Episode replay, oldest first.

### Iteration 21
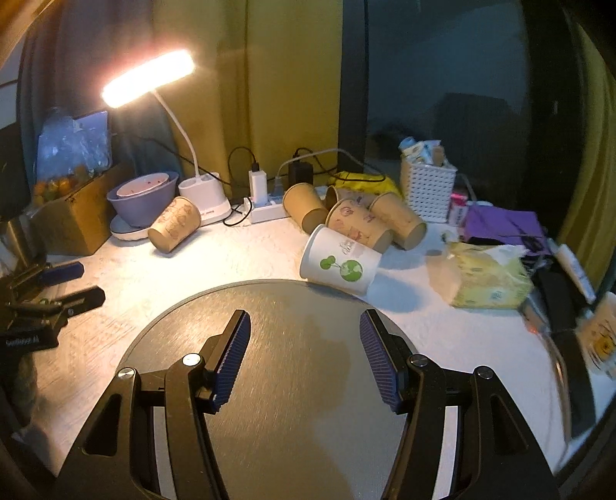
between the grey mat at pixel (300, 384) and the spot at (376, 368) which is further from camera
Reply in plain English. The grey mat at pixel (300, 384) is the farther one.
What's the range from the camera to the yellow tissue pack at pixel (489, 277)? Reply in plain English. 21.7 centimetres or so.
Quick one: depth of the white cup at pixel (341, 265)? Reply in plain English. Roughly 25.5 centimetres.

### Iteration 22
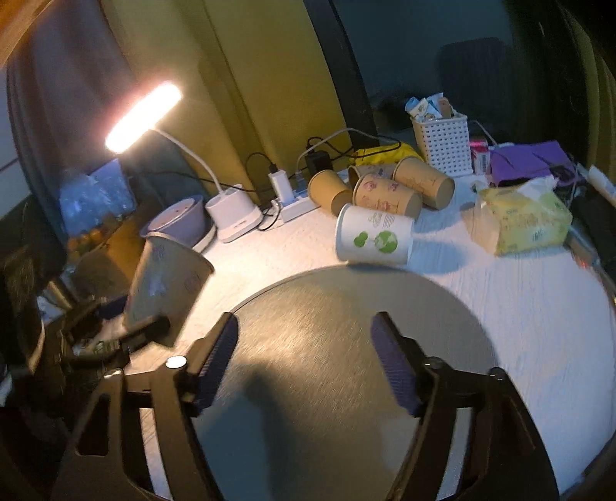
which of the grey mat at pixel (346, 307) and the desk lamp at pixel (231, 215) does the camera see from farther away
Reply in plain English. My answer is the desk lamp.
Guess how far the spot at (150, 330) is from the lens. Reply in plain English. That's 13.6 centimetres.
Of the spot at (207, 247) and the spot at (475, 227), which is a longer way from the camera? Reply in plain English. I'd go with the spot at (207, 247).
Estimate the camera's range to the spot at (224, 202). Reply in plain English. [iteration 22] Approximately 46.0 centimetres.
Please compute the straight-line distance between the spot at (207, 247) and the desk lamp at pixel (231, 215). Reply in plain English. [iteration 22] It comes to 8.5 centimetres.
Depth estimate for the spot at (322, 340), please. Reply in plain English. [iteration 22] Roughly 21.8 centimetres.
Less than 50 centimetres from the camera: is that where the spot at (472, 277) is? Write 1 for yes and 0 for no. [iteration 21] 1
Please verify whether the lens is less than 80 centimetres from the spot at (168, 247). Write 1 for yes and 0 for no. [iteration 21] 1
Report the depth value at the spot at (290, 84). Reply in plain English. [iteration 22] Somewhere near 35.7 centimetres.
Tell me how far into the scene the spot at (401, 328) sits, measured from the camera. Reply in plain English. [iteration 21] Estimated at 23.2 centimetres.
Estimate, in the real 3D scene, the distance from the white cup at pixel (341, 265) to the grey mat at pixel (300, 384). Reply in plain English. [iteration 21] Roughly 13.1 centimetres.
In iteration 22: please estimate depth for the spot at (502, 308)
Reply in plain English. Roughly 16.3 centimetres from the viewpoint.
